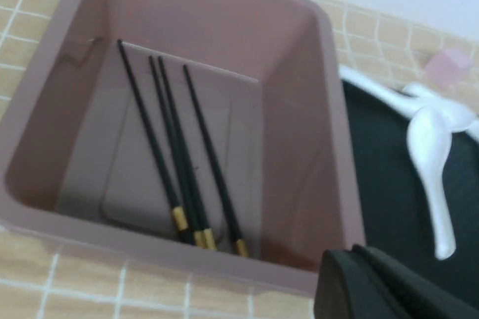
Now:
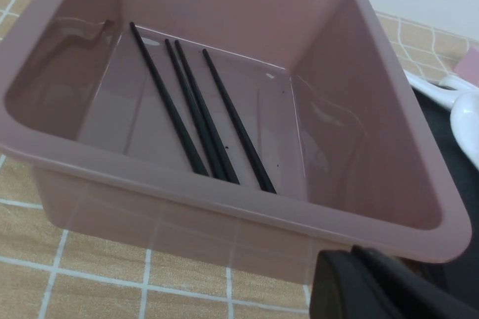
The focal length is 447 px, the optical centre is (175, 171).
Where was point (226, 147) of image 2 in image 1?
[196, 168]
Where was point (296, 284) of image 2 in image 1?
[242, 295]
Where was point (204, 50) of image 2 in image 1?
[185, 65]
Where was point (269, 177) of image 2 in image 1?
[231, 198]
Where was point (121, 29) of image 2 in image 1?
[109, 46]
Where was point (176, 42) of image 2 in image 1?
[159, 59]
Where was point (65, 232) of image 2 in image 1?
[56, 255]
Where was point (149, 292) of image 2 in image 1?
[121, 306]
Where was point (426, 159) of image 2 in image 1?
[343, 210]
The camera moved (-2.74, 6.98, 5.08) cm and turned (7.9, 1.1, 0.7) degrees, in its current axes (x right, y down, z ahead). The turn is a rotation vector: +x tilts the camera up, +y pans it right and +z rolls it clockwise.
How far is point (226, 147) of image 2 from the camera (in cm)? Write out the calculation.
In image 1: (196, 168)
Lens distortion: small
With the camera's turn undone = (196, 168) rotated by (-7.9, -1.1, -0.7) degrees = (188, 230)
Disparity in y = 230 − 147 = 83 px
Pixels from centre = 230 − 171 = 59 px
Depth = (focal length × move down − pixels from centre × move ahead) / disparity = (447 × 6.98 − 59 × 5.08) / 83 = (3120.06 − 299.72) / 83 = 2820.34 / 83 = 34.0 cm
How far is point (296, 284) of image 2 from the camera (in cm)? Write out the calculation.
In image 1: (242, 295)
Lens distortion: small
With the camera's turn undone = (242, 295) rotated by (-7.9, -1.1, -0.7) degrees = (238, 363)
Disparity in y = 363 − 284 = 79 px
Pixels from centre = 363 − 171 = 192 px
Depth = (focal length × move down − pixels from centre × move ahead) / disparity = (447 × 6.98 − 192 × 5.08) / 79 = (3120.06 − 975.36) / 79 = 2144.7 / 79 = 27.1 cm
